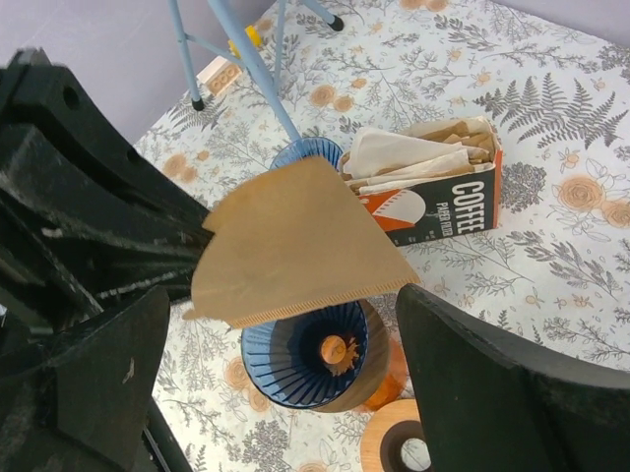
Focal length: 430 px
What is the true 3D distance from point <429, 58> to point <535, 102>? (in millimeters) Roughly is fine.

It's about 157 millimeters.

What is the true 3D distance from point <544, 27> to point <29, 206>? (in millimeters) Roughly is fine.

It's about 636 millimeters.

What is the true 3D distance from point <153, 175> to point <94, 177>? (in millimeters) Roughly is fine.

It's about 23 millimeters.

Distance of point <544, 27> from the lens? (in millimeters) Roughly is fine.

Roughly 562 millimeters.

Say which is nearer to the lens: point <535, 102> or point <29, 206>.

Point <29, 206> is closest.

